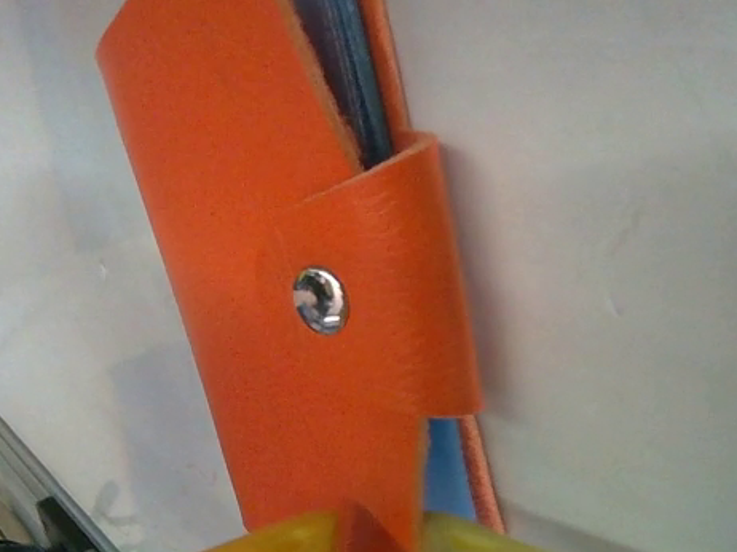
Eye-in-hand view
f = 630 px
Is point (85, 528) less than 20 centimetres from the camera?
no

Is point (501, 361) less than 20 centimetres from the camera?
yes

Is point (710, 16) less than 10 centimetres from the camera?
yes

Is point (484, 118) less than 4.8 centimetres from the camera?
no

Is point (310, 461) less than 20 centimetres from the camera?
yes

